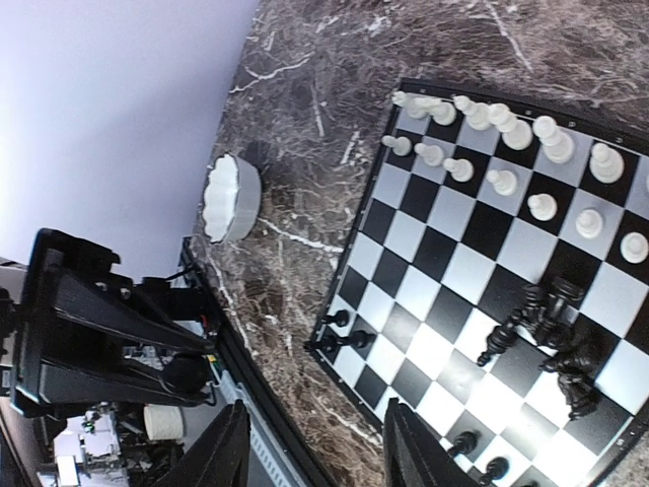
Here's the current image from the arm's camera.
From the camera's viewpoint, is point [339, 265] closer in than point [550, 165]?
No
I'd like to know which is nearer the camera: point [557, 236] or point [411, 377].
Point [557, 236]
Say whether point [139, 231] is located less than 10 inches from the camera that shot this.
No
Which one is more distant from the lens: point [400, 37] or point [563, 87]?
Point [400, 37]
